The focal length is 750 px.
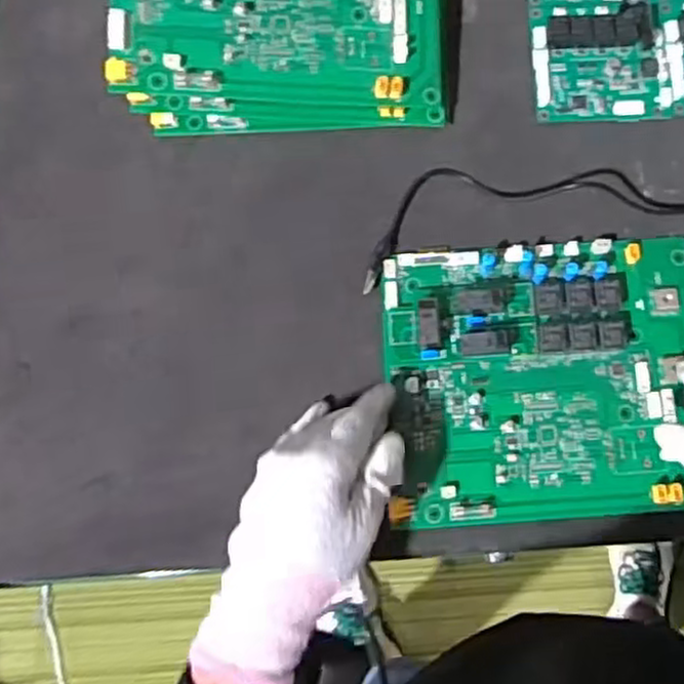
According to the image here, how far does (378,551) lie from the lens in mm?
463

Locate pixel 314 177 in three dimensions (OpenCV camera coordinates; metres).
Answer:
(-0.015, -0.112, 0.502)

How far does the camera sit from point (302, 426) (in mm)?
469

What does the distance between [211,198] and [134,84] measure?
81mm

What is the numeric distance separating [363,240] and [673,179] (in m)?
0.215

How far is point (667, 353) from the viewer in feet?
1.482

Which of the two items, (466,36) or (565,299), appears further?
(466,36)

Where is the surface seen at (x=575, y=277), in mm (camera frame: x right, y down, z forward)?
(152, -42, 460)

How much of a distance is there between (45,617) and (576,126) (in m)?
1.242

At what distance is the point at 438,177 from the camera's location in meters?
0.498

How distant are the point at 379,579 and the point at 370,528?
94.0cm

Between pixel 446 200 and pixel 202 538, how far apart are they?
0.851 feet

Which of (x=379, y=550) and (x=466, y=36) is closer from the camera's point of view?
(x=379, y=550)

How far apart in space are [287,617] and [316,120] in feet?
1.016

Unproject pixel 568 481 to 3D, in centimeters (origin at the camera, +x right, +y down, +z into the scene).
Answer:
(14.1, 8.4, 45.0)

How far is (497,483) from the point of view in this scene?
1.500 ft

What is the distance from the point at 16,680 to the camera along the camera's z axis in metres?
1.382

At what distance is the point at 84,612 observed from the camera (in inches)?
55.73

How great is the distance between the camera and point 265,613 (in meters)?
0.365

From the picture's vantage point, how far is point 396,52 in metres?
0.475
